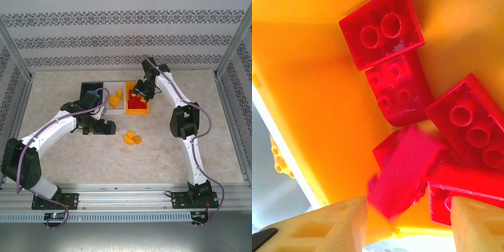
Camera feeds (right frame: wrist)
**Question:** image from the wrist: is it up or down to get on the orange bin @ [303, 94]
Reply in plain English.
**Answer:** Pointing the TCP at the orange bin @ [303, 94] means moving it in the image up.

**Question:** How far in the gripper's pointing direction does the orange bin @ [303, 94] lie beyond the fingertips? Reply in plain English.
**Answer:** The forward distance from the fingertips along the gripper's axis to the orange bin @ [303, 94] is 3.7 centimeters.

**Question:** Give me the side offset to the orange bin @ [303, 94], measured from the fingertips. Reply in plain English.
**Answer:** The off-center distance of the orange bin @ [303, 94] from the gripper centerline is 5.6 centimeters left.

